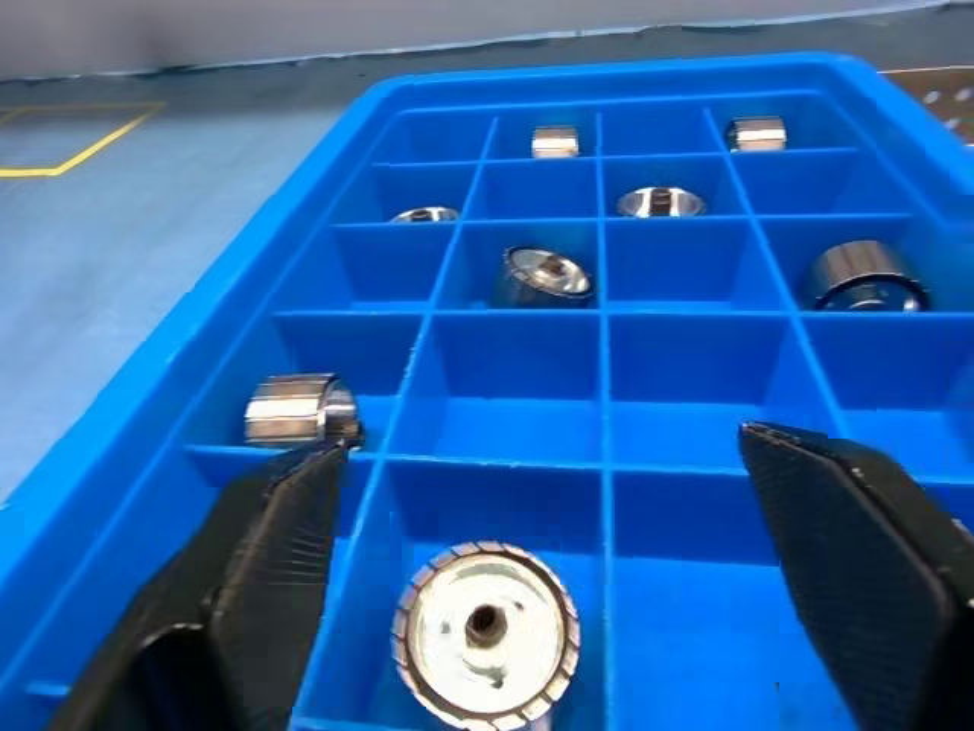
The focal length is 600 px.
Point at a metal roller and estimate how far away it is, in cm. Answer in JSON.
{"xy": [484, 625], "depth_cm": 11.9}
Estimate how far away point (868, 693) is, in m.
0.07
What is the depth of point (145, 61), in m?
0.56
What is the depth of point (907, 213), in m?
0.19
